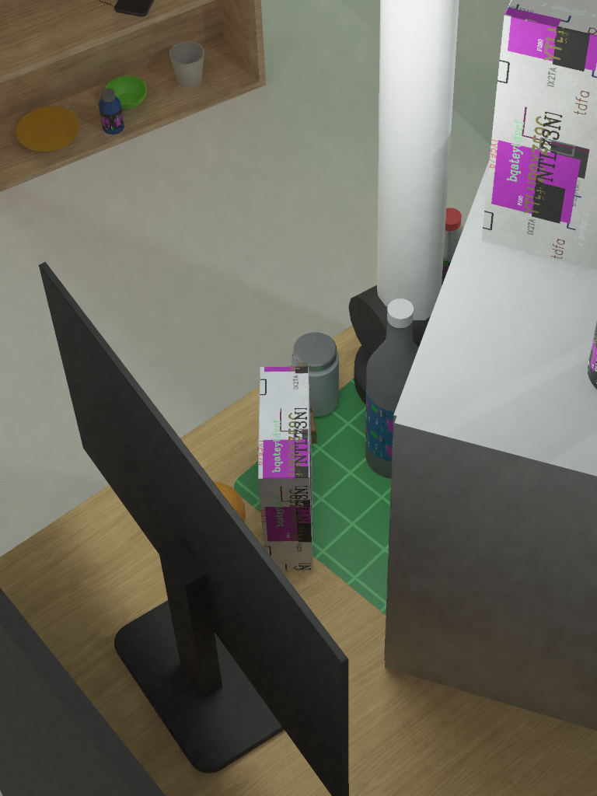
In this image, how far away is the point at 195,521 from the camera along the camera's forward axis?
158.4 centimetres

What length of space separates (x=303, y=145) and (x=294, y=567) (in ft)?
5.904

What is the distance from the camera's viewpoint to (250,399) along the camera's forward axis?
6.978 feet

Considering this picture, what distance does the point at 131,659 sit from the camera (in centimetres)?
189.6

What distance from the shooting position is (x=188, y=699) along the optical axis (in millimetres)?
1863

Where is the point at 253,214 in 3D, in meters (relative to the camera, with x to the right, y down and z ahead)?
(-0.097, -0.399, 3.469)

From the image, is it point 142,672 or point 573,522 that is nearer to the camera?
point 573,522

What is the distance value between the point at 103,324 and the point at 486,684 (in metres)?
1.661

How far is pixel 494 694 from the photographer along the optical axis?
185.2 cm

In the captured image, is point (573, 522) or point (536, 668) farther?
point (536, 668)

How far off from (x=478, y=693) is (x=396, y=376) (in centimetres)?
38.4

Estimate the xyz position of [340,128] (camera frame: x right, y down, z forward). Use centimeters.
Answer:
(9.5, -61.2, 361.6)

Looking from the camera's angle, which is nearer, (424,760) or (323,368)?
(424,760)

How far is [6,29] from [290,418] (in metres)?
1.830

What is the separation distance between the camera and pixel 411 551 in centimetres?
165.4

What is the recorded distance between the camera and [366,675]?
1886mm

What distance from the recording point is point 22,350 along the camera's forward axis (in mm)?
3267
